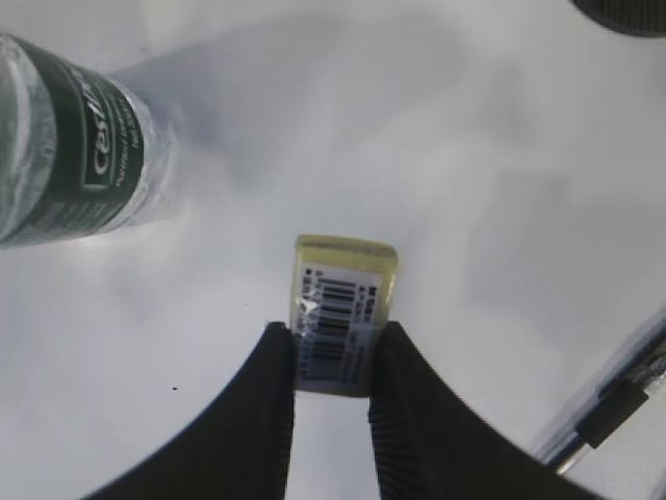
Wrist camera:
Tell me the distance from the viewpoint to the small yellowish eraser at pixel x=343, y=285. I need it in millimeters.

105 millimeters

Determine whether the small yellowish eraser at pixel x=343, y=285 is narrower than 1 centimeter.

no

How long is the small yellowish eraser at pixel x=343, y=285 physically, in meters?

0.034 meters

